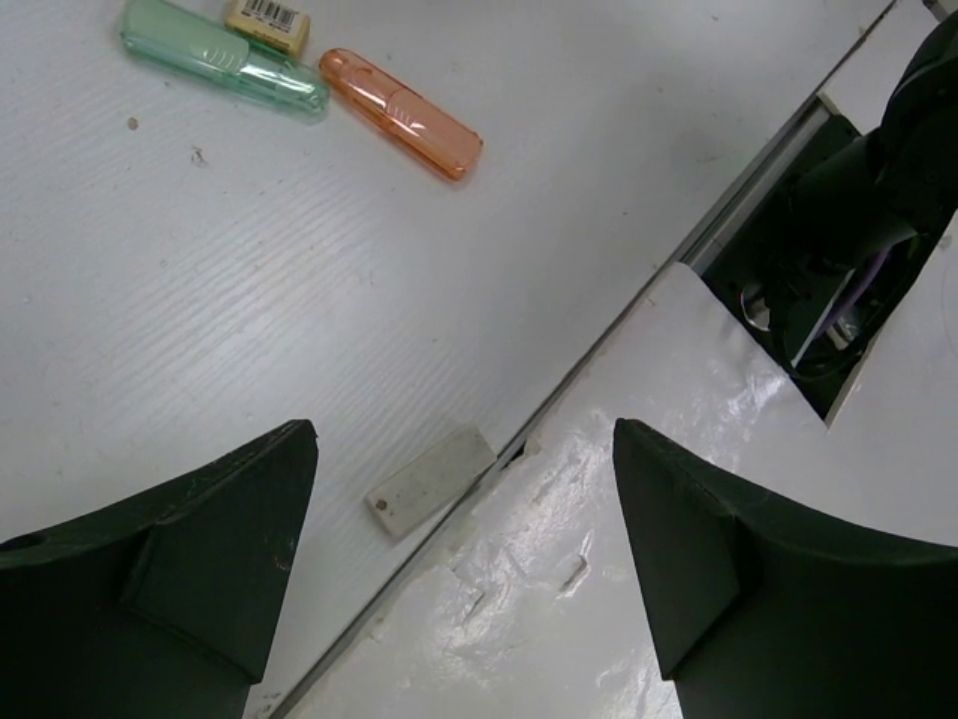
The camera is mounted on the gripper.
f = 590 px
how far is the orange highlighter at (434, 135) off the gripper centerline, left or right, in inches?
0.6 in to the left.
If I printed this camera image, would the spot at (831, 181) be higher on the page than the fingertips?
Yes.
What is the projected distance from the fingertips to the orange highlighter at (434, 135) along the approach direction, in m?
0.178 m.
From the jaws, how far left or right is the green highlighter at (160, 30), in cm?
12.7 cm to the left.
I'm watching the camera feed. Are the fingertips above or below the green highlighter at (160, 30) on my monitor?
Below.
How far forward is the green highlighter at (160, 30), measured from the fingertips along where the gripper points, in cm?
17.9 cm.
